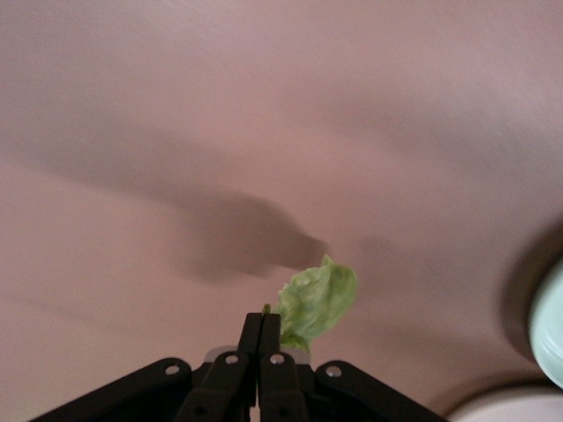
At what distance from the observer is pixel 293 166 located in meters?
0.254

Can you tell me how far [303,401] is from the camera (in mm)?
91

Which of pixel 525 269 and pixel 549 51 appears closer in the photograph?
pixel 549 51

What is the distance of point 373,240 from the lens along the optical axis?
276mm

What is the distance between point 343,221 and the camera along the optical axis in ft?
0.890

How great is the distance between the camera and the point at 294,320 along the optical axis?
0.174m

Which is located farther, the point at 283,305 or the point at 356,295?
the point at 356,295

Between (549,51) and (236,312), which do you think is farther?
(236,312)

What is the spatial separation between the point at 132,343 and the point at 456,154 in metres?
0.348

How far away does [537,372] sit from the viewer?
0.324 m

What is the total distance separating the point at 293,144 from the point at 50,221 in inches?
8.71

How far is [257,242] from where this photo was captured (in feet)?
0.933

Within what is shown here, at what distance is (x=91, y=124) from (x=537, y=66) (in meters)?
0.307

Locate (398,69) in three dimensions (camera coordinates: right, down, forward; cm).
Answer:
(7.4, -9.5, 22.1)

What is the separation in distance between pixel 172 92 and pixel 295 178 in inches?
4.18

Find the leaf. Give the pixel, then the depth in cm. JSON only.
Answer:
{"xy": [318, 301], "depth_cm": 18.0}

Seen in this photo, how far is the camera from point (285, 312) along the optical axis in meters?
0.175

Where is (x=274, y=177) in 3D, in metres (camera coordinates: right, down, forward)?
(-0.007, -0.029, 0.259)
